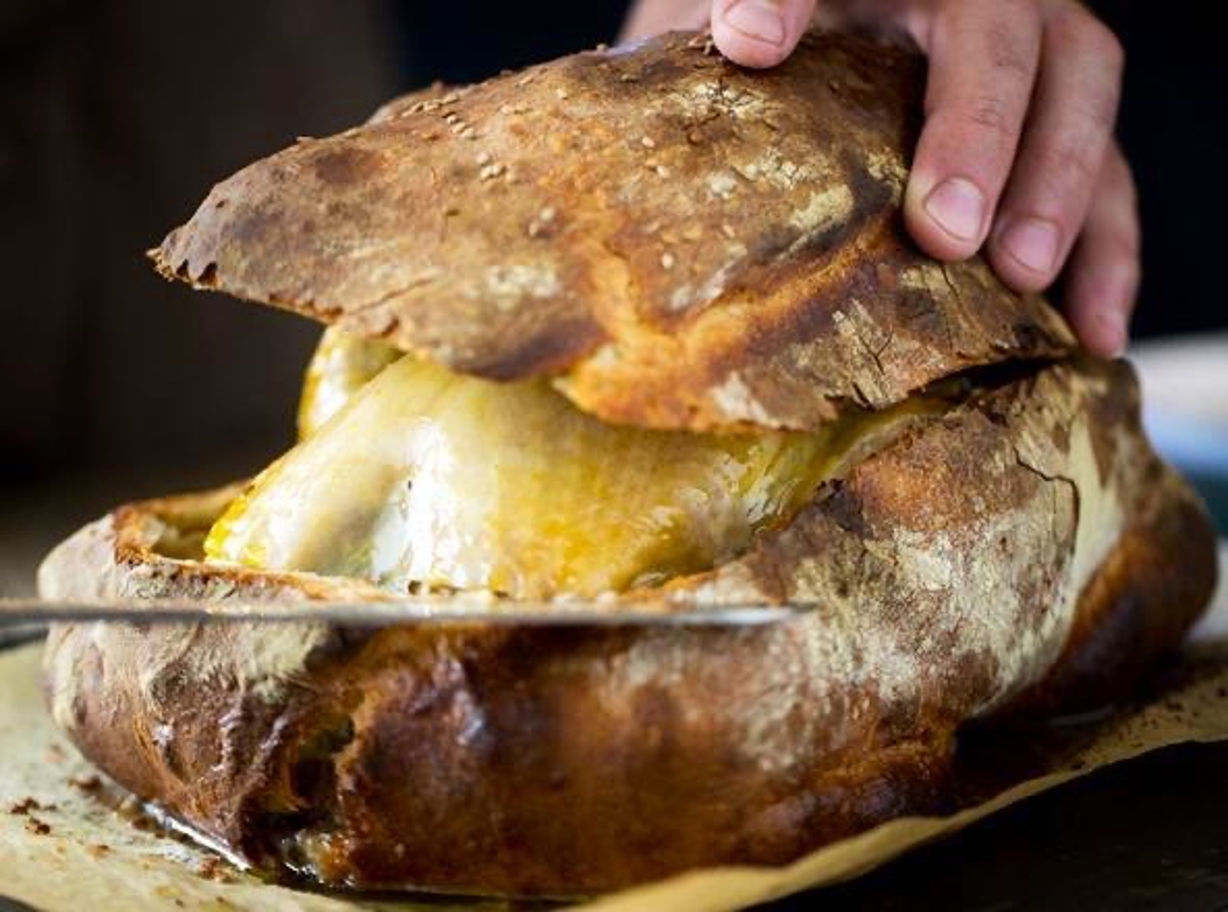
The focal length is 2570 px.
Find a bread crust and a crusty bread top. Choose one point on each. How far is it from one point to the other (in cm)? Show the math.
Bread crust: at (654, 705), depth ≈ 51.5 cm
Crusty bread top: at (633, 239), depth ≈ 53.6 cm
Gap across the image ≈ 9.5 cm
Depth gap = 53.6 - 51.5 = 2.1 cm
Distance = √(gap across the image² + depth gap²) = √(9.5² + 2.1²) = 9.7 cm
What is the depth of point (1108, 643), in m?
0.644
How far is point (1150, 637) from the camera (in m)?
0.663
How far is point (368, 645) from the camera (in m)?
0.526
